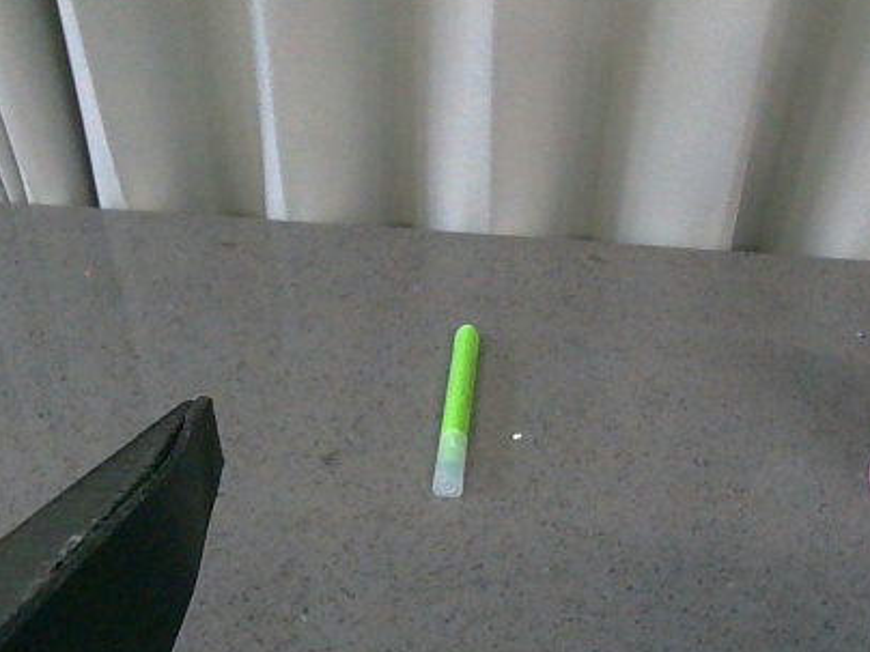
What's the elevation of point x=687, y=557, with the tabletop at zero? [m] 0.000
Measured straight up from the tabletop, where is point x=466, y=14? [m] 0.183
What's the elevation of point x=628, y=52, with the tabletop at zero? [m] 0.156
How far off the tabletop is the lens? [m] 0.338
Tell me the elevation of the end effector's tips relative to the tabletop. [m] 0.269
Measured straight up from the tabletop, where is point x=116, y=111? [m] 0.099
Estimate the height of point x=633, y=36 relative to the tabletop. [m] 0.169
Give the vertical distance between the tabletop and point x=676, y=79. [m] 0.144
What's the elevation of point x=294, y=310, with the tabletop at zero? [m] 0.000
